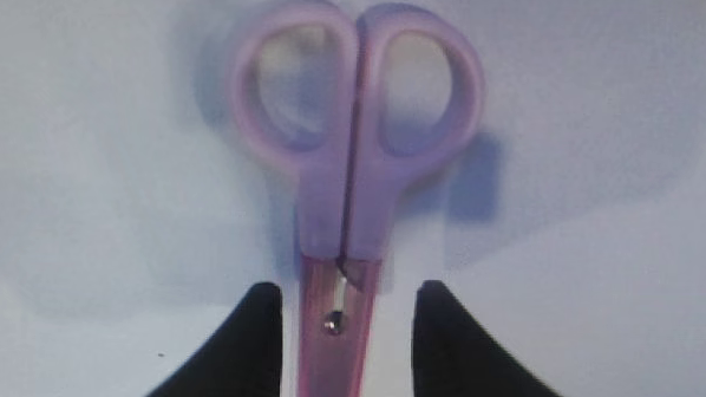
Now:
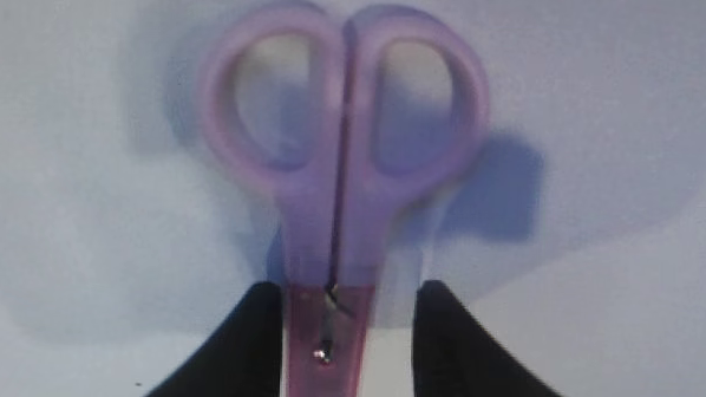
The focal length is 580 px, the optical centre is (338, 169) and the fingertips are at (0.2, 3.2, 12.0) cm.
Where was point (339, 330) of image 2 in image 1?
[348, 302]
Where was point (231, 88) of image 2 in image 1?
[256, 77]
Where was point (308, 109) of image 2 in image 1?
[323, 96]
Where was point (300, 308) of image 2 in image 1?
[312, 280]
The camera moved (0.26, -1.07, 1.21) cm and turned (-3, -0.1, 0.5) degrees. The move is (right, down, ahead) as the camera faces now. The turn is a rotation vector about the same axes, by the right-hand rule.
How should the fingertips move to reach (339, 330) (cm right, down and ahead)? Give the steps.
Match in image 1: (348, 302)
Lens distortion: small
Without the rotation = (348, 302) rotated by (3, 0.1, -0.5) degrees = (350, 270)
Shift in y = 270 - 330 = -60 px
Pixels from centre = 270 - 169 = 101 px
Depth = (focal length · move down - pixels from centre · move ahead) / shift = (580 · (-1.07) - 101 · 1.21) / (-60) = (-620.6 - 122.21) / (-60) = -742.81 / (-60) = 12.4 cm
Right of the camera = (x - centre x) · depth / focal length = (339 - 338) · 12.4 / 580 = 0.0 cm
Down from the camera = (y - centre y) · depth / focal length = (330 - 169) · 12.4 / 580 = 3.4 cm
Offset = (right, down, depth) - fingertips = (0.0, 3.4, 12.4) - (0.2, 3.2, 12.0) = (-0.2, 0.2, 0.4) cm
Between the fingers? yes
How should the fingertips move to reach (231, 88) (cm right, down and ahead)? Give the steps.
Match in image 1: (256, 77)
Lens distortion: small
Without the rotation = (256, 77) rotated by (3, 0.1, -0.5) degrees = (255, 46)
Shift in y = 46 - 88 = -42 px
Pixels from centre = 46 - 169 = -123 px
Depth = (focal length · move down - pixels from centre · move ahead) / shift = (580 · (-1.07) - (-123) · 1.21) / (-42) = (-620.6 - (-148.83)) / (-42) = -471.77 / (-42) = 11.2 cm
Right of the camera = (x - centre x) · depth / focal length = (231 - 338) · 11.2 / 580 = -2.1 cm
Down from the camera = (y - centre y) · depth / focal length = (88 - 169) · 11.2 / 580 = -1.6 cm
Offset = (right, down, depth) - fingertips = (-2.1, -1.6, 11.2) - (0.2, 3.2, 12.0) = (-2.3, -4.8, -0.8) cm
Between the fingers? no
